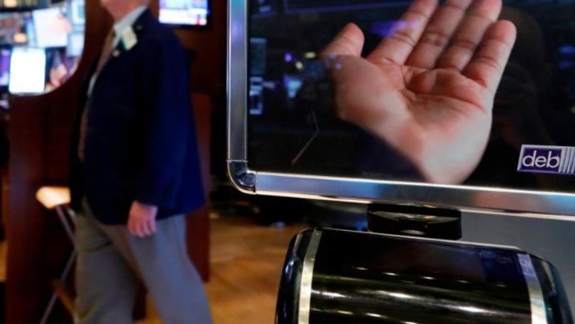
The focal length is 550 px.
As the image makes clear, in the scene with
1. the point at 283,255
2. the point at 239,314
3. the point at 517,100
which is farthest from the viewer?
the point at 283,255

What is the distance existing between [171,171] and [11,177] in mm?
1096

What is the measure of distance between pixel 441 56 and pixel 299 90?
19 centimetres

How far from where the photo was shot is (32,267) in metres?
2.53

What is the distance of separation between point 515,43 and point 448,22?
0.27 ft

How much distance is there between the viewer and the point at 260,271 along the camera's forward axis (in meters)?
3.43

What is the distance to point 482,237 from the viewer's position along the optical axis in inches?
48.6

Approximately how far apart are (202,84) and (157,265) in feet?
12.0

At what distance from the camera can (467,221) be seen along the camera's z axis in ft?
4.17

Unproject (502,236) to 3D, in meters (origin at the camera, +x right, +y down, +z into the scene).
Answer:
(0.45, 0.15, 1.19)

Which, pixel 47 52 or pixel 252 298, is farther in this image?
pixel 47 52

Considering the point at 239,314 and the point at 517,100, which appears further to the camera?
the point at 239,314

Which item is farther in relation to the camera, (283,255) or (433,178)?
(283,255)

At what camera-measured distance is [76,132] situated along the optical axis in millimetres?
1906

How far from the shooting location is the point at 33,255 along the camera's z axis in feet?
8.30

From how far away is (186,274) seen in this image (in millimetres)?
1880

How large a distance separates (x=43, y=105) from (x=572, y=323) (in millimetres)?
2388

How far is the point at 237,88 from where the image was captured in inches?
29.7

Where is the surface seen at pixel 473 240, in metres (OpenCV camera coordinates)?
(0.42, 0.17, 1.27)

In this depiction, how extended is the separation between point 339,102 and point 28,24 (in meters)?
4.54

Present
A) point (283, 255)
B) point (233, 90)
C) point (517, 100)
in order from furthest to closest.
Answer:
point (283, 255) > point (233, 90) > point (517, 100)

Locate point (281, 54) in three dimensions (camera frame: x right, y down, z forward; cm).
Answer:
(-1, -15, 74)

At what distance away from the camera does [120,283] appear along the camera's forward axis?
1.91 m
